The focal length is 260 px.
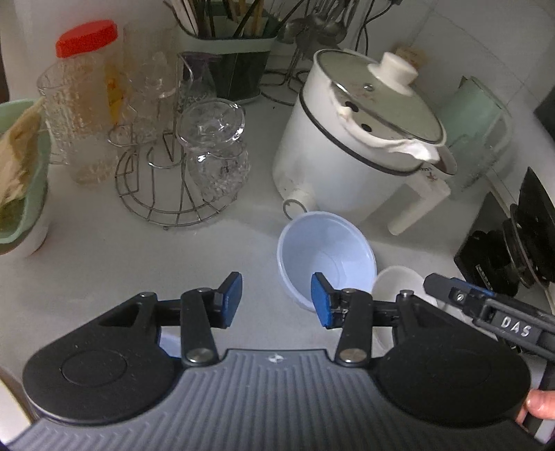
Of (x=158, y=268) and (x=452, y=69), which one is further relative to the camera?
(x=452, y=69)

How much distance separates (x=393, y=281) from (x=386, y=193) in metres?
0.110

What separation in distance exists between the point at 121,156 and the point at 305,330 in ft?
1.058

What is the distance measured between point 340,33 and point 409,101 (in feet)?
1.049

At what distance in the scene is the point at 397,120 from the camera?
0.208 meters

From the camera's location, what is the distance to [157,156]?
327 mm

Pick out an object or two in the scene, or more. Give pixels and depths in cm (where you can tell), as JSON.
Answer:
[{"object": "green bowl", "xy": [40, 168]}, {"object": "light blue bowl", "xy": [326, 250], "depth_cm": 33.1}, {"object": "red-lidded jar", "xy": [87, 80], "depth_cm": 20.1}]

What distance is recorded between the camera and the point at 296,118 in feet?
0.913

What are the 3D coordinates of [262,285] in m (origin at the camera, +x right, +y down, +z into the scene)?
(-0.018, 0.073, 0.285)

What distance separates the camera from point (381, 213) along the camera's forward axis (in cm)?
40.4

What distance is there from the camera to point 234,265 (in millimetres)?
288

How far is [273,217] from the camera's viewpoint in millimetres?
338

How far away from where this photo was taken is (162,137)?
34.4cm

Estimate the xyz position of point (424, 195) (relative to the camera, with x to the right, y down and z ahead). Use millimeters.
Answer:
(185, -31, 294)

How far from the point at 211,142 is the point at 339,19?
38.9 cm

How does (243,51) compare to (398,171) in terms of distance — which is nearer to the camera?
(398,171)

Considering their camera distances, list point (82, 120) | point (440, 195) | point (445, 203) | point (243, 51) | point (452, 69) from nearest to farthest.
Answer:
point (82, 120) → point (440, 195) → point (243, 51) → point (445, 203) → point (452, 69)

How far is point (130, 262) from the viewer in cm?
25.1
